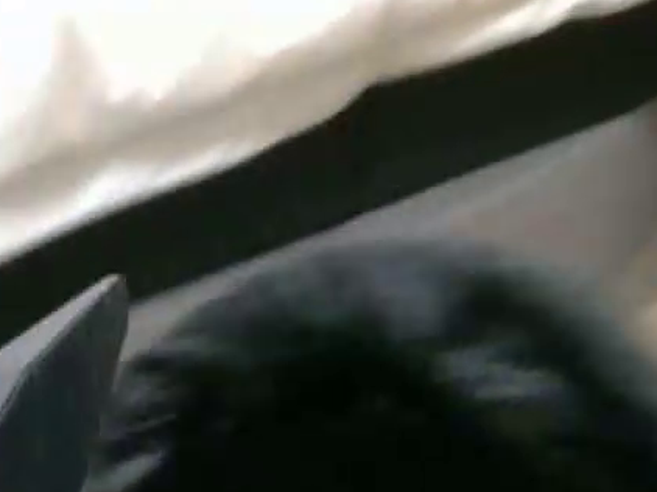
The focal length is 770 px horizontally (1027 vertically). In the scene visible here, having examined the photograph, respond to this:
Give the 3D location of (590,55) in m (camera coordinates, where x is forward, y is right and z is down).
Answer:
(0.835, 0.294, -0.160)

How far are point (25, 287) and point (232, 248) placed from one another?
170 millimetres

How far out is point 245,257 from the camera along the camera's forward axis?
2.274 feet

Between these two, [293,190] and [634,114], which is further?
[634,114]

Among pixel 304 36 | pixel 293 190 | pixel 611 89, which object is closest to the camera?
pixel 304 36

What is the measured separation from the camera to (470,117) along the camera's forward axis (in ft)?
2.553

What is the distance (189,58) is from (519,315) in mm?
371

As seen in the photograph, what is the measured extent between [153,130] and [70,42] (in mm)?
78

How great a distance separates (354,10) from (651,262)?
0.631 meters

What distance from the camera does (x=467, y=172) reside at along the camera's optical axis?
0.800 metres

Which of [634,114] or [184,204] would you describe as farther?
[634,114]

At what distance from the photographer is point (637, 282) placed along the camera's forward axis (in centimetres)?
99.6

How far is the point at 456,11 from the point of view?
2.115 feet

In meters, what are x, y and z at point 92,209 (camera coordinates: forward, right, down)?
(0.573, -0.172, -0.021)

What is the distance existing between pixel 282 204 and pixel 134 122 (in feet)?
0.591

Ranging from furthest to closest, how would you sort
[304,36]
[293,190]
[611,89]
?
[611,89] → [293,190] → [304,36]

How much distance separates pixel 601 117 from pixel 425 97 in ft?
0.884

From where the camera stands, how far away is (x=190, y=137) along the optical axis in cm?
58.0

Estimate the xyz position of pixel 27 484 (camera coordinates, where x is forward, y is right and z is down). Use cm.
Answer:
(9.9, -3.7, 2.2)

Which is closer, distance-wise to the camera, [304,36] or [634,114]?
[304,36]

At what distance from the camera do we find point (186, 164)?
592 millimetres

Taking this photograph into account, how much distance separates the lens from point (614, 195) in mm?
945

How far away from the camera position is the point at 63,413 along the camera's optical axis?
10.8cm
